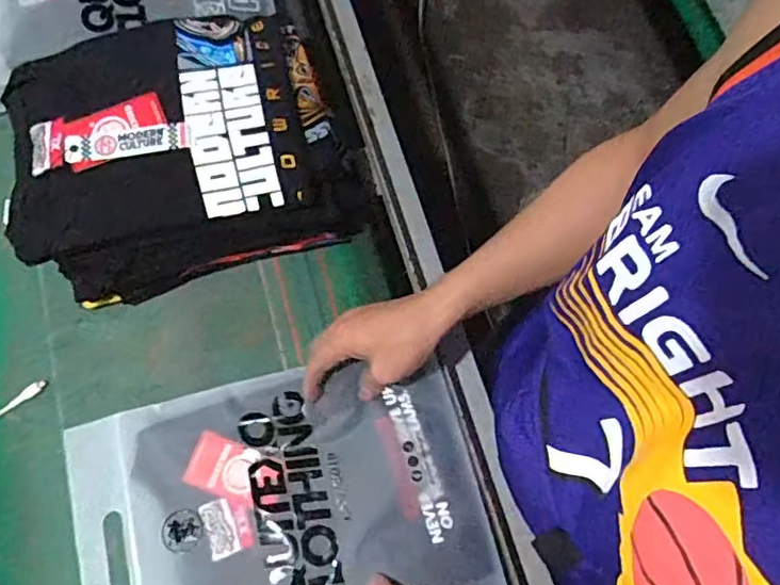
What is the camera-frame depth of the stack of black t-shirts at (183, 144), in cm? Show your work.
Edge pixels: (5, 234), (337, 132)
True size across the line of sight ≈ 34.1 cm
Apparent size = √((337 − 5)² + (234 − 132)²) = 347 px
Focal length ≈ 610 px
Distance from the camera = focal length × true size ÷ apparent size = 610 × 34.1 ÷ 347 = 59.9 cm
